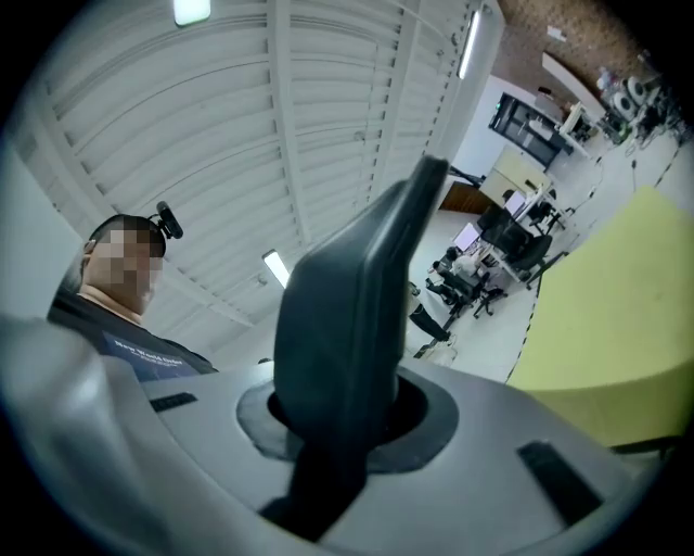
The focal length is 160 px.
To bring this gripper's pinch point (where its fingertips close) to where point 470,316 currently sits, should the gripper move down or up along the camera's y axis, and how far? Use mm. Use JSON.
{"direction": "down", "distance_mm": 808}

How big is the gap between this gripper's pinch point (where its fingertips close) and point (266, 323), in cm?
395.9

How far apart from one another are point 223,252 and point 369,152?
8.256ft

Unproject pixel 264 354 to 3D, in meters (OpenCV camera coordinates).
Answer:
(-1.803, 1.736, 3.056)

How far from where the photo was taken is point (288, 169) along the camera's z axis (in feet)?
4.97

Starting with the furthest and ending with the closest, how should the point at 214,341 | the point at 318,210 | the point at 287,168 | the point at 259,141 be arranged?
1. the point at 214,341
2. the point at 318,210
3. the point at 287,168
4. the point at 259,141

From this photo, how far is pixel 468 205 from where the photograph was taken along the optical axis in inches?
214.36

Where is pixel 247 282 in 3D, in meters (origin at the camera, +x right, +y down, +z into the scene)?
(-1.726, 0.168, 2.543)

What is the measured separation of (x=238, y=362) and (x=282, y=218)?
3193mm

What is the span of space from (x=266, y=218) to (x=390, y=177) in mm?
2494

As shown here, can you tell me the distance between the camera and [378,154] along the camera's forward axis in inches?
89.55

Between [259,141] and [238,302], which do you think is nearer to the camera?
[259,141]

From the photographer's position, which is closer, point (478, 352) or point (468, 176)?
point (478, 352)

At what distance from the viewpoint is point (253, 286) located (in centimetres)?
269.6

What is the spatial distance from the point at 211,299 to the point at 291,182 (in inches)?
81.39

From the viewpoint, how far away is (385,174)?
250.5 centimetres

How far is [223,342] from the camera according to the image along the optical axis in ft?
10.00

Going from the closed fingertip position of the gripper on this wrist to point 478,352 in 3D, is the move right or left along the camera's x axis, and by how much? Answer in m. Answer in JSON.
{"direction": "right", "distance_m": 1.668}

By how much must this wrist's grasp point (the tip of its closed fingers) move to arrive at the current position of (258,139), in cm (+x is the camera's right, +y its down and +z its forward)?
(-84.9, -132.2, 107.8)

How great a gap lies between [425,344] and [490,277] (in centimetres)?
190.1

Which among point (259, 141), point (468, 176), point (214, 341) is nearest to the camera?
point (259, 141)

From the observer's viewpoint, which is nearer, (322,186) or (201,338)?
(322,186)

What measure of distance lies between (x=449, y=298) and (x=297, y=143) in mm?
3877

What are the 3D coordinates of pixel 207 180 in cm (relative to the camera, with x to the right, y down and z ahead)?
(-133.5, -87.3, 114.1)

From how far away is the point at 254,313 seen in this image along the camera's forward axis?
3.29m

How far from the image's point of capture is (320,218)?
2631mm

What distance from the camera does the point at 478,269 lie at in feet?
7.48
